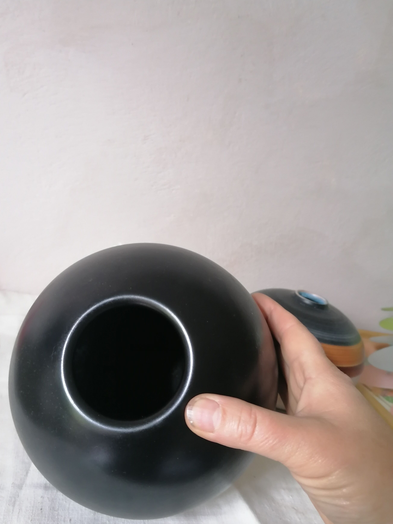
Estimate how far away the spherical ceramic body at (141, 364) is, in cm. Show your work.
Endpoints: (141, 243), (141, 518)
Real span ≈ 16.3 cm
Span in pixels = 518 - 243 = 275 px
Focal length ≈ 470 px
Depth = focal length · real span / span in pixels = 470 · 16.3 / 275 = 27.9 cm
